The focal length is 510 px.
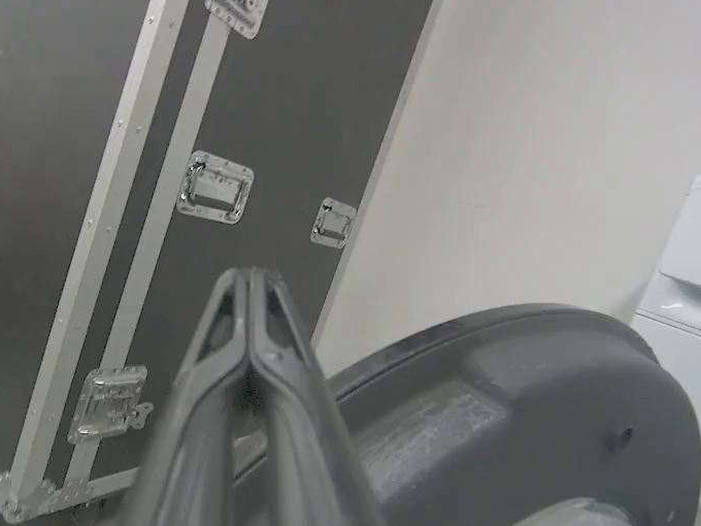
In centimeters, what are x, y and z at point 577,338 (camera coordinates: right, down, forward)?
(9.7, 3.3, 23.8)

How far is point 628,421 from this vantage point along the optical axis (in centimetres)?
26.3

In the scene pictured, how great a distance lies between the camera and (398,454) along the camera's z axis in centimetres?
17.7

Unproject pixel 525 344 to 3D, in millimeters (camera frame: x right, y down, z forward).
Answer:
(69, 34, 220)

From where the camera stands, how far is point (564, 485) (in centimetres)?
23.9

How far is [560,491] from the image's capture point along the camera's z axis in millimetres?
238

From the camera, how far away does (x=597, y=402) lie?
0.779 ft

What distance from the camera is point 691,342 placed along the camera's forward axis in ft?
1.552

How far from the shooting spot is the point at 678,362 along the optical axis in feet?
1.556

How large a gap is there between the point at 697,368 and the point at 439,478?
384 mm

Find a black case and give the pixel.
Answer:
[33, 152]

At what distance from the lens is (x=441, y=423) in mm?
187
